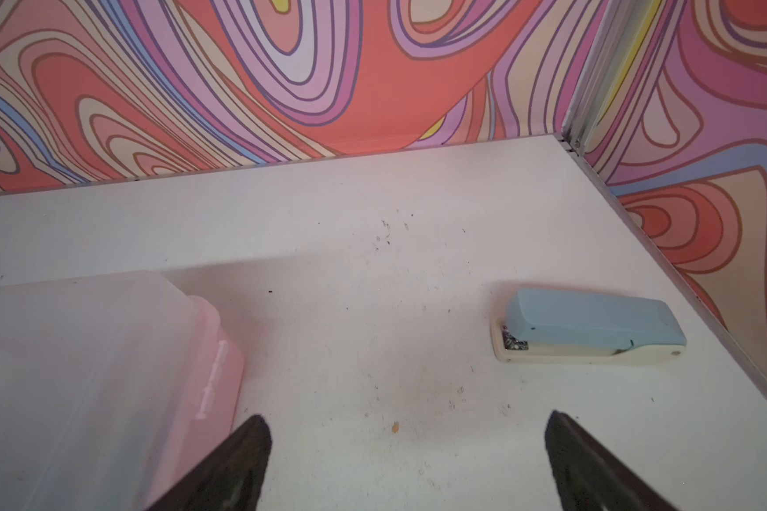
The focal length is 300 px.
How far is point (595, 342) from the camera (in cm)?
24.3
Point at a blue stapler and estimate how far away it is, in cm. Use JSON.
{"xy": [559, 326], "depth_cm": 23.1}
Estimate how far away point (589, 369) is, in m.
0.268
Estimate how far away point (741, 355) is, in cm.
31.7
